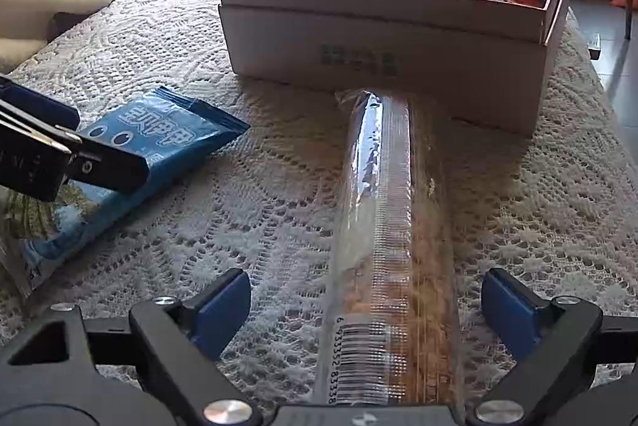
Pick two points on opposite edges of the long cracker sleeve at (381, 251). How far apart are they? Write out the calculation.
Real size ~ 3.7 cm
Endpoints: (332, 247), (452, 259)
Apparent size = sqrt((452 - 332)**2 + (259 - 247)**2) = 121 px
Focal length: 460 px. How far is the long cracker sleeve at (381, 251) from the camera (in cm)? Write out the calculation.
Distance = focal length * real size / apparent size = 460 * 3.7 / 121 = 14.1 cm
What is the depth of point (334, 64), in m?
0.259
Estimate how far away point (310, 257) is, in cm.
17.9
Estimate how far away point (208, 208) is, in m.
0.206
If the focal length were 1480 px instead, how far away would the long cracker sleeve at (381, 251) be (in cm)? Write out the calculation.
Distance = focal length * real size / apparent size = 1480 * 3.7 / 121 = 45.3 cm
